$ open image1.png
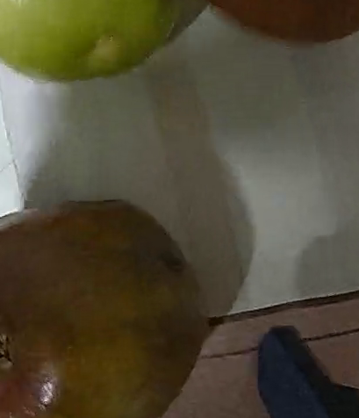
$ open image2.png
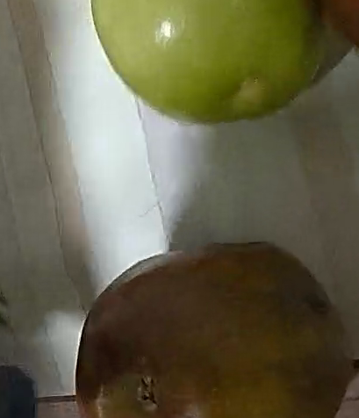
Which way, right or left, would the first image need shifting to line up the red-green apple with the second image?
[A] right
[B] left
A

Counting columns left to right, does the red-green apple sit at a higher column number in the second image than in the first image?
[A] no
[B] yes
B

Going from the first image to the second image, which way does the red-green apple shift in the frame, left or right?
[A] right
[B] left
A

